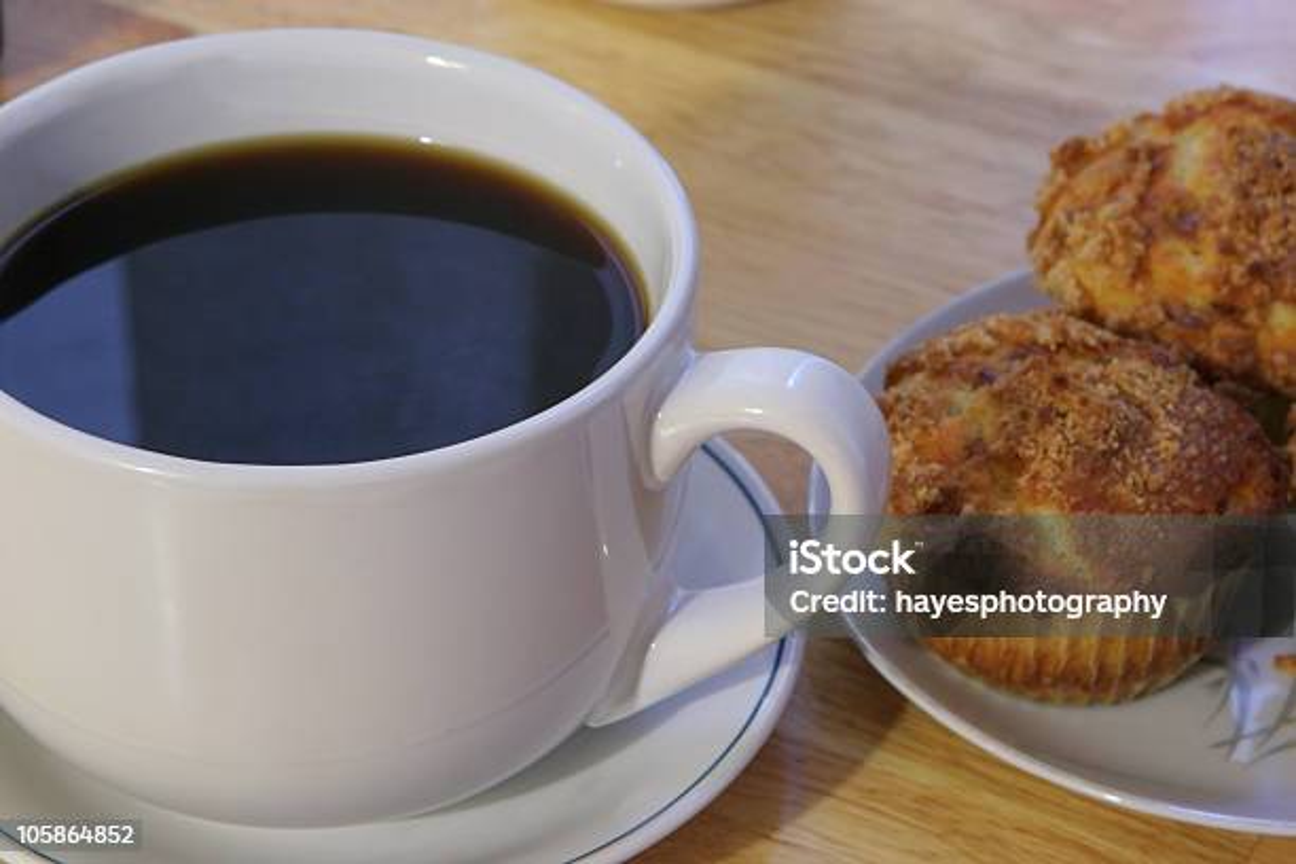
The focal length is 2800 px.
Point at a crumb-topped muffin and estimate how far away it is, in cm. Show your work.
Pixel: (1070, 460)
Endpoints: (977, 325), (1184, 668)
Span in the image = √((1184 − 977)² + (668 − 325)²) = 401 px
Real span ≈ 6.4 cm
Distance from the camera = focal length × real span ÷ span in the image = 2800 × 6.4 ÷ 401 = 44.7 cm
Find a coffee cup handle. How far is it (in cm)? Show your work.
Pixel: (757, 407)
Endpoints: (625, 716), (816, 356)
Span in the image = √((816 − 625)² + (716 − 356)²) = 408 px
Real span ≈ 5.7 cm
Distance from the camera = focal length × real span ÷ span in the image = 2800 × 5.7 ÷ 408 = 39.1 cm
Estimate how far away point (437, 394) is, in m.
0.402
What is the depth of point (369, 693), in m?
0.381
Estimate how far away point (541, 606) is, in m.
0.388
